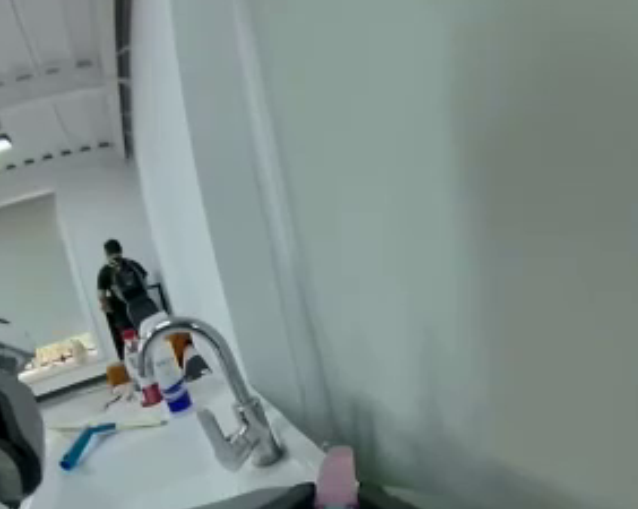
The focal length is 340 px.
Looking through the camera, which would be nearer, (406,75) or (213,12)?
(406,75)

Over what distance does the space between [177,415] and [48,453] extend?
335 millimetres

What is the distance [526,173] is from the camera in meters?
0.301

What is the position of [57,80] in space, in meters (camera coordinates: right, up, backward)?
(-1.959, 1.377, -2.190)

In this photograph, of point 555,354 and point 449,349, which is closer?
point 555,354

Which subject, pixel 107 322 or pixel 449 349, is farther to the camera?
pixel 107 322

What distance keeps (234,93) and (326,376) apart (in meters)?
0.689

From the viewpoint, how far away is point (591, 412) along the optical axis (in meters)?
0.259

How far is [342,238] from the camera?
60.3 centimetres

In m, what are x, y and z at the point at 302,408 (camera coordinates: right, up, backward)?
(-0.046, -0.382, -0.798)

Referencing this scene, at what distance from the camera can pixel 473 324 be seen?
386 millimetres

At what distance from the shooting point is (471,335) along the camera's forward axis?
390 mm

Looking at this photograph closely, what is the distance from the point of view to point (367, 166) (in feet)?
1.664

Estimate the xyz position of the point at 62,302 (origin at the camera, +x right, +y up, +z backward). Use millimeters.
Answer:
(-3050, -463, -3549)

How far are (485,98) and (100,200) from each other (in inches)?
174.86

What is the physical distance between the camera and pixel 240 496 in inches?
15.10

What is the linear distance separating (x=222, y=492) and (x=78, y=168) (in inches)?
175.14

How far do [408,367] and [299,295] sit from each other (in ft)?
1.139

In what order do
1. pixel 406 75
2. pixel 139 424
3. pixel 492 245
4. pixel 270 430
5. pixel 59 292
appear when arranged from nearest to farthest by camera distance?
pixel 492 245, pixel 406 75, pixel 270 430, pixel 139 424, pixel 59 292

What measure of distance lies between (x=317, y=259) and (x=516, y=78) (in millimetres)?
484

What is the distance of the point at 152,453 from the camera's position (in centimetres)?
57.9

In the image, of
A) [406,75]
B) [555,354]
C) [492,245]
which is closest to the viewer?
[555,354]

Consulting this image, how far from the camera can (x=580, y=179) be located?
0.255 meters
